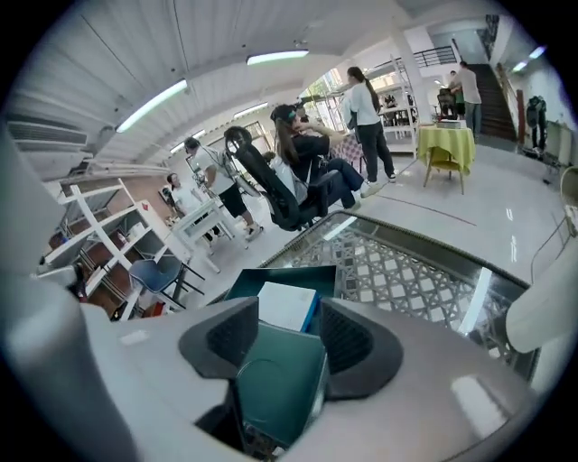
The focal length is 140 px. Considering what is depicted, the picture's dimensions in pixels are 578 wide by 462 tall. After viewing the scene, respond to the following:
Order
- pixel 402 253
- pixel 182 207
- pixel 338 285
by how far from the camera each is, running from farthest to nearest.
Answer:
1. pixel 182 207
2. pixel 402 253
3. pixel 338 285

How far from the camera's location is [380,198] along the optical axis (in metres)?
1.48

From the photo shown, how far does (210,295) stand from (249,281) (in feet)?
5.01

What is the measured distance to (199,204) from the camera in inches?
90.64

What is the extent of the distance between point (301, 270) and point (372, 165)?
1990mm

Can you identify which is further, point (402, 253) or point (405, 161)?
point (405, 161)

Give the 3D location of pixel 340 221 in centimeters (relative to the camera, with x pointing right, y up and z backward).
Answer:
(16.9, 2.9, -42.4)

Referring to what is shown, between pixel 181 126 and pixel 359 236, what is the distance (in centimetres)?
455.1

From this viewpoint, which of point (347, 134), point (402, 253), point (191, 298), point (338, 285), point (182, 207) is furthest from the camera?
point (182, 207)

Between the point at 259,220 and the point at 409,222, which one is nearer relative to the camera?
the point at 409,222

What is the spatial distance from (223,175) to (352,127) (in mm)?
1767

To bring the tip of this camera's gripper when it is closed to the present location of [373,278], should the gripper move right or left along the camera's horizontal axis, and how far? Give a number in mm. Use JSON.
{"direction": "right", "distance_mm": 183}

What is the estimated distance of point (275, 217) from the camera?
3.532 feet

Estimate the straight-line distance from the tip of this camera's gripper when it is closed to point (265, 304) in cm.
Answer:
18.6

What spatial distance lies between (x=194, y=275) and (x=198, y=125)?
380.1 cm

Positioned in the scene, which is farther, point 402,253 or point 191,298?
point 191,298

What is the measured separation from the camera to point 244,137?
26.05 inches

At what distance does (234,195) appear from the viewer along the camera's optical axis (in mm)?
1756

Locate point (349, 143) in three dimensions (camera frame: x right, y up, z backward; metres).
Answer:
(0.961, 1.402, -1.853)

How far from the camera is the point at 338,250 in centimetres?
34.9

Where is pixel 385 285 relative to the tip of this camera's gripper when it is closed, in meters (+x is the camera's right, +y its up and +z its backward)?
(0.196, -0.056, -0.118)

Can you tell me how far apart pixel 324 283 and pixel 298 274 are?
5.8 centimetres

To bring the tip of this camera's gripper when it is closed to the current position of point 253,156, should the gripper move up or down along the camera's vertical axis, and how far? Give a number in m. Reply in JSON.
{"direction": "up", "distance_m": 0.466}

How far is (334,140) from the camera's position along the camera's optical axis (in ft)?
2.71

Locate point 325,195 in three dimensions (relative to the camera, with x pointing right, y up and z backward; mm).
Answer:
(251, 241, -898)

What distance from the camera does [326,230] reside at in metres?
0.42

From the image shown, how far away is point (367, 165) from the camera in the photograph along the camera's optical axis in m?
1.66
